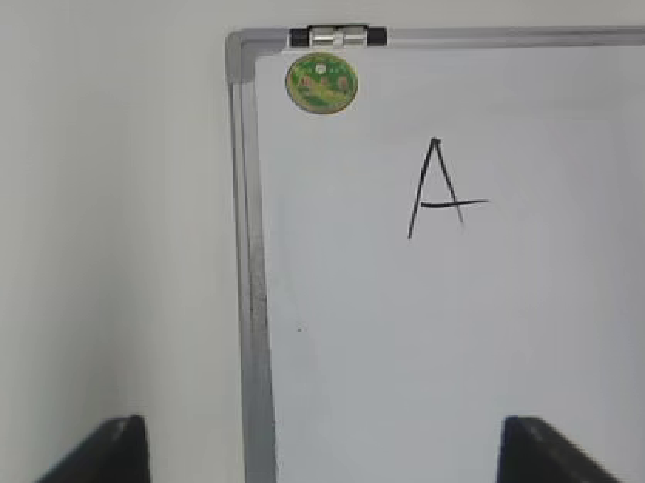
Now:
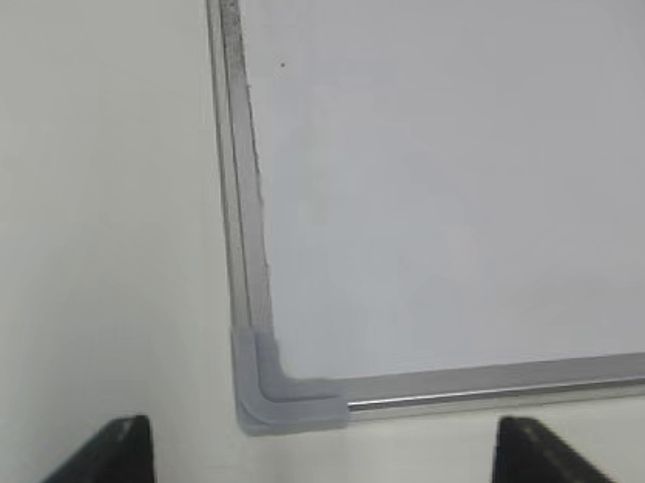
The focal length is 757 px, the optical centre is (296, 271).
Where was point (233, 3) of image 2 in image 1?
[260, 263]
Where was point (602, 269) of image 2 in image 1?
out of view
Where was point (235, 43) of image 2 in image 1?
[260, 307]
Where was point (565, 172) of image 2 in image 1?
hidden
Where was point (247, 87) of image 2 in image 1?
[269, 352]
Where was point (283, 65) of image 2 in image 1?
[300, 330]
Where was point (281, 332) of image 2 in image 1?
out of view
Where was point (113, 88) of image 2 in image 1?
[157, 349]
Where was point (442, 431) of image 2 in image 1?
out of view
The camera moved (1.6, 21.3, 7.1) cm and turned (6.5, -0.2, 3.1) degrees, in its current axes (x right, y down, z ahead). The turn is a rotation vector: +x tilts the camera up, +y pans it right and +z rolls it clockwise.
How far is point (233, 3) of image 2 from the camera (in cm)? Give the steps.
In image 1: (260, 263)
Lens distortion: small
With the camera's turn undone = (260, 263) rotated by (-6.5, 0.2, -3.1) degrees = (264, 351)
Disparity in y = 351 − 3 = 348 px
Pixels from centre = 351 − 271 = 80 px
Depth = (focal length × move down − pixels from centre × move ahead) / disparity = (757 × 21.3 − 80 × 7.1) / 348 = (16124.1 − 568) / 348 = 15556.1 / 348 = 44.7 cm
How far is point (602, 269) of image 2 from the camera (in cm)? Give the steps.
In image 1: out of view, so can't triangulate
Depth ≈ 37.6 cm
